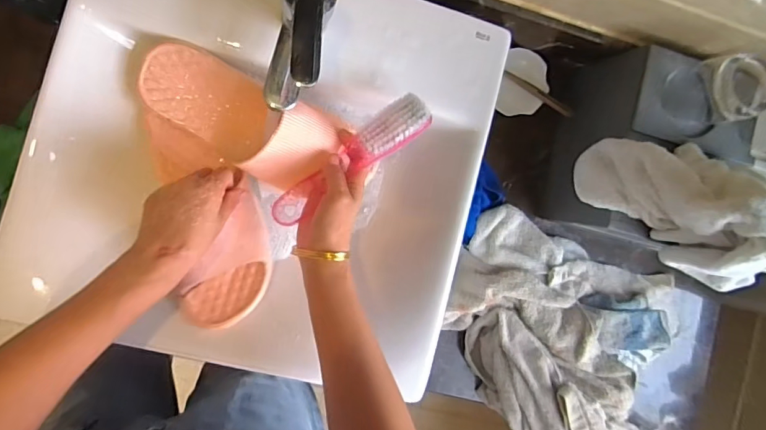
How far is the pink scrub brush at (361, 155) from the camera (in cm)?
44.6
